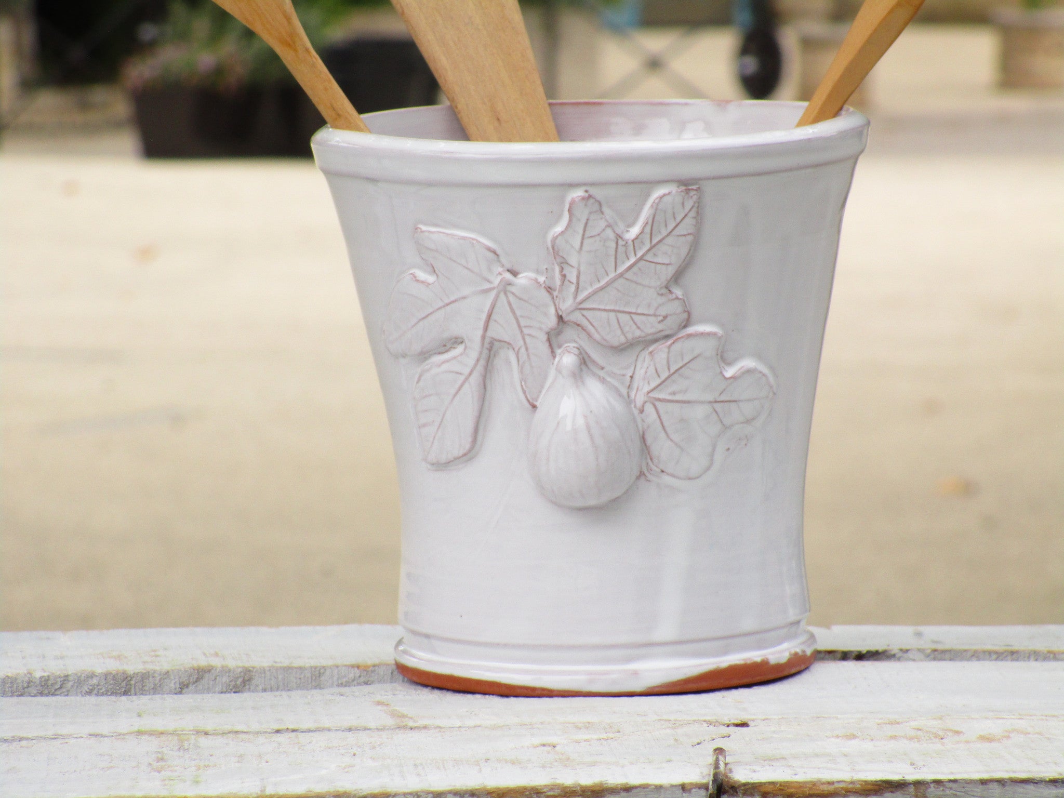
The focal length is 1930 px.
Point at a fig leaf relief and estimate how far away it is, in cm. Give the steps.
Pixel: (566, 387)
Edge pixels: (390, 307), (773, 394)
Size in pixels = √((773 − 390)² + (394 − 307)²) = 393 px
True size ≈ 11.2 cm
Distance = focal length × true size / size in pixels = 1930 × 11.2 / 393 = 55.0 cm
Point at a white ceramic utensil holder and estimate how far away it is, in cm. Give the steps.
Pixel: (599, 386)
Edge pixels: (595, 105), (603, 693)
Size in pixels = √((603 − 595)² + (693 − 105)²) = 588 px
True size ≈ 17.1 cm
Distance = focal length × true size / size in pixels = 1930 × 17.1 / 588 = 56.1 cm
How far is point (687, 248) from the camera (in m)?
0.542
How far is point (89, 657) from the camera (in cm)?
61.1
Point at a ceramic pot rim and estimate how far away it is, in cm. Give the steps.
Pixel: (593, 151)
Edge pixels: (316, 160), (865, 138)
Size in pixels = √((865 − 316)² + (160 − 138)²) = 549 px
True size ≈ 15.3 cm
Distance = focal length × true size / size in pixels = 1930 × 15.3 / 549 = 53.8 cm
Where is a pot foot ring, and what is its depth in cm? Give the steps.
Pixel: (677, 686)
Edge pixels: (402, 674), (811, 664)
Size in pixels = √((811 − 402)² + (674 − 664)²) = 409 px
True size ≈ 12.3 cm
Distance = focal length × true size / size in pixels = 1930 × 12.3 / 409 = 58.0 cm
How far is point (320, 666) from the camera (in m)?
0.610
